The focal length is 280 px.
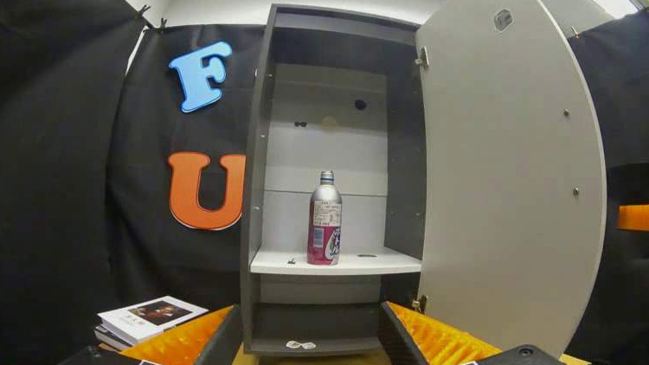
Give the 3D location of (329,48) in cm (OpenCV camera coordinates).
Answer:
(1.3, -38.3, 61.8)

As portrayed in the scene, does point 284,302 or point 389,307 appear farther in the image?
point 284,302

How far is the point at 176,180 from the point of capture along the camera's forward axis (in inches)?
33.48

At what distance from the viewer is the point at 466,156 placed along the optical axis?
401 mm

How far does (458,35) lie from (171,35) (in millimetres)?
1119

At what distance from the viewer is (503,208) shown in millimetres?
317

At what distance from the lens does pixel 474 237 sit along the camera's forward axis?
0.368 meters

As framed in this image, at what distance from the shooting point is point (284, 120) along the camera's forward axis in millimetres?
738

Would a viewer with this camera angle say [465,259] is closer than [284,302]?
Yes

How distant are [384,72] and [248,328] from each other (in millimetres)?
827

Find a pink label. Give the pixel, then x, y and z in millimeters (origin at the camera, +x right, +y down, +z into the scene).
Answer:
(324, 219), at (1, 74, 486)

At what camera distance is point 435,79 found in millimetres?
485

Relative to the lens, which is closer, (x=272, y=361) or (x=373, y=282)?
(x=272, y=361)

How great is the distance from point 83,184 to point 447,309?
3.457 ft

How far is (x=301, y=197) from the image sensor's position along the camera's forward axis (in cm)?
72.5

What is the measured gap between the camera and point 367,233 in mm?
744

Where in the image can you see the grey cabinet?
[258,158]

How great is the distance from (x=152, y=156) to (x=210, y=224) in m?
0.352

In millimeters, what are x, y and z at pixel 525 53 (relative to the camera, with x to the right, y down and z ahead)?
(264, -193, 252)
